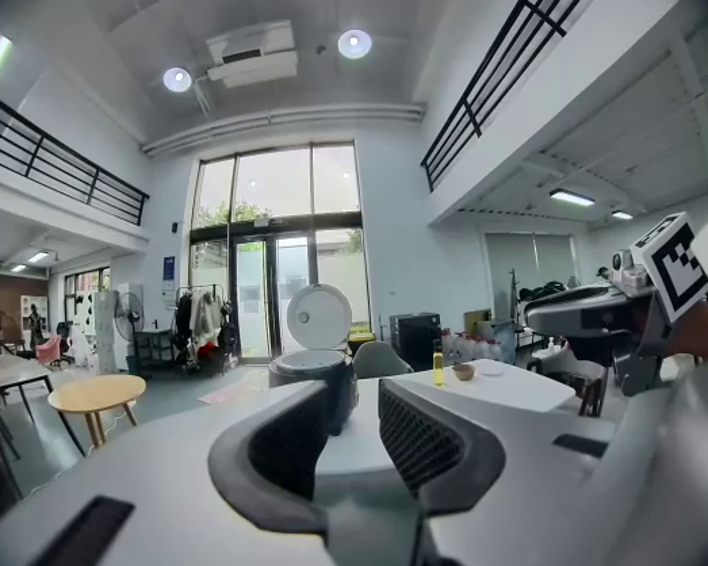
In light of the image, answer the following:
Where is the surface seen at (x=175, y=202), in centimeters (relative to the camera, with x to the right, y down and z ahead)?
(-514.2, -233.2, 462.7)

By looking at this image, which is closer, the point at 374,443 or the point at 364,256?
the point at 374,443

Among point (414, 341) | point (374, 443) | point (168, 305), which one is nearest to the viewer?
point (374, 443)

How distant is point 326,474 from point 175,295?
20.090 feet

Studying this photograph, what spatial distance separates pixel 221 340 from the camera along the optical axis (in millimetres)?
4024

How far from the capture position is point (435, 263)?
4675mm

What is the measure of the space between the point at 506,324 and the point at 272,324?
5.356 m

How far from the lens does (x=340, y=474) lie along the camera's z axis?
0.471 meters

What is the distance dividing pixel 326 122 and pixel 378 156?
1.762 m

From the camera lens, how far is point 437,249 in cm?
471.0

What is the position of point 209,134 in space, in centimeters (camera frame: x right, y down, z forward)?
(-407.7, -419.7, 436.5)

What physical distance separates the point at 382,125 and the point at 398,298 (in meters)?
4.886

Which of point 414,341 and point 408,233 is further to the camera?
point 408,233

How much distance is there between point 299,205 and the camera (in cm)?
505.3

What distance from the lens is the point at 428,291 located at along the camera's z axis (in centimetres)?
459.9

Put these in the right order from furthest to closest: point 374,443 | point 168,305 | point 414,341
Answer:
point 168,305, point 414,341, point 374,443

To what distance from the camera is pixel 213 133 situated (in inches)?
171.49

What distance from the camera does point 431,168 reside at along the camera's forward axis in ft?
15.181

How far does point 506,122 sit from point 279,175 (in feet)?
17.286

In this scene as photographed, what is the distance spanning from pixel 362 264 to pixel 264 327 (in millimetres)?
2790

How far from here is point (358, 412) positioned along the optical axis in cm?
82.0

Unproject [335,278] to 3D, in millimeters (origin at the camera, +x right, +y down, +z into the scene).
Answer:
(-446, -112, 4828)

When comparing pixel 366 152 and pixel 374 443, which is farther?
pixel 366 152
